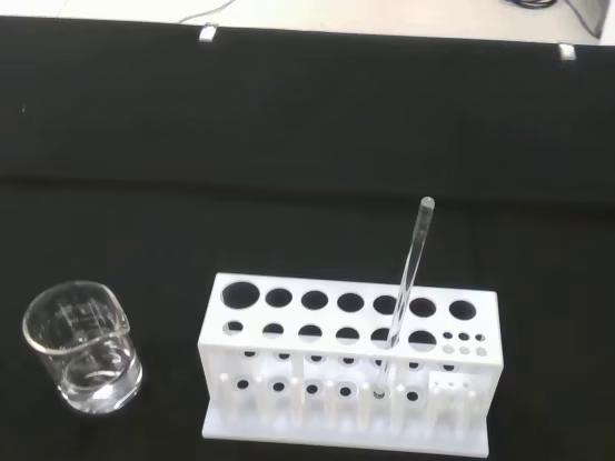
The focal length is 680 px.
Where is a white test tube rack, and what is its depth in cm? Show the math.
Position in the image: (293, 347)
Endpoints: (201, 354), (499, 375)
Size in pixels = sqrt((499 - 201)**2 + (375 - 354)**2) = 299 px
Actual size ~ 22.6 cm
Depth = focal length * actual size / size in pixels = 680 * 22.6 / 299 = 51.4 cm
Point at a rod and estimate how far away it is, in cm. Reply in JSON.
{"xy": [426, 210], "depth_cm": 38.6}
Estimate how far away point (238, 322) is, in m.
0.528
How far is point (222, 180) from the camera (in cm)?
75.8
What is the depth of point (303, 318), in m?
0.523
